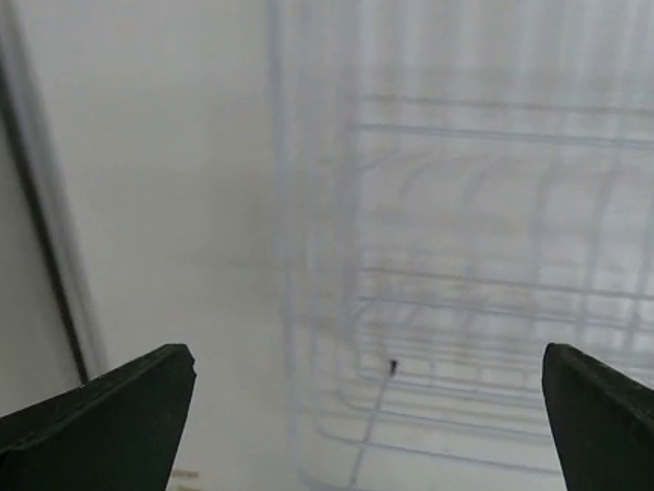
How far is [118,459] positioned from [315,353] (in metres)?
0.324

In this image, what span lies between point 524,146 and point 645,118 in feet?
0.220

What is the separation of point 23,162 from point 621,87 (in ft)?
1.475

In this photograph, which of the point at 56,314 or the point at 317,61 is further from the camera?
the point at 56,314

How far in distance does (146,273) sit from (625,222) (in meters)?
0.331

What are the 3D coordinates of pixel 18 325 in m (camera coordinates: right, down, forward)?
(-0.254, 0.067, 0.512)

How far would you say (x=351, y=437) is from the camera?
45.0 centimetres

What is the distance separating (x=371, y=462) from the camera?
45.3 centimetres

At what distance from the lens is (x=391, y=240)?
0.385 metres

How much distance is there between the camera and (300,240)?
40.4cm

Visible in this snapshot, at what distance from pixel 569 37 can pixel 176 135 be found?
0.249 m

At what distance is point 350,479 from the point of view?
46.5cm

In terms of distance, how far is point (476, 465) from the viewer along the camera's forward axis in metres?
0.427

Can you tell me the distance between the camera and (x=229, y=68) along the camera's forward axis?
37.9 cm

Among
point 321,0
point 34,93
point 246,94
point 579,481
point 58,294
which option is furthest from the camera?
point 58,294

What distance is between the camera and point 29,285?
0.527m

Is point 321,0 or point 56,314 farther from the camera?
point 56,314

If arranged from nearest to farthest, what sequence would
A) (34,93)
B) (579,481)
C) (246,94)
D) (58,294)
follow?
(579,481)
(246,94)
(34,93)
(58,294)

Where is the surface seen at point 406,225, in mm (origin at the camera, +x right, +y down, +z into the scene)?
(51, -13, 379)

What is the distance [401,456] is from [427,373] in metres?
0.080

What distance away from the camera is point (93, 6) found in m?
0.390

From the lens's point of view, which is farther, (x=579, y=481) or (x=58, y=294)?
(x=58, y=294)

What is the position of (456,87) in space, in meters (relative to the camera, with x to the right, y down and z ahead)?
(0.075, -0.091, 0.342)
